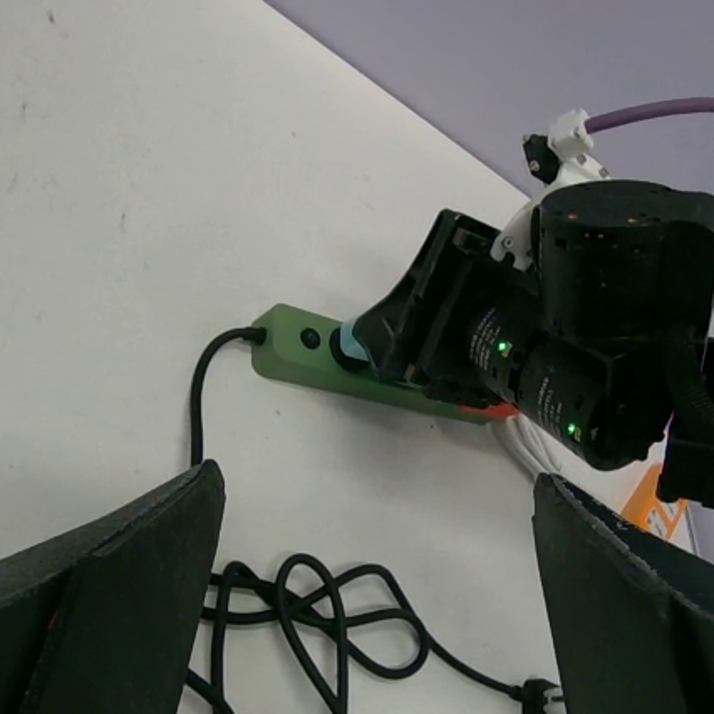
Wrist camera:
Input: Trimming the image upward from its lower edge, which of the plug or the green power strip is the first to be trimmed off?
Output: the plug
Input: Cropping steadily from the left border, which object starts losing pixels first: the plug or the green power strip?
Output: the green power strip
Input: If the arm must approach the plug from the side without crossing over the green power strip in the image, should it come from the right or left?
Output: right
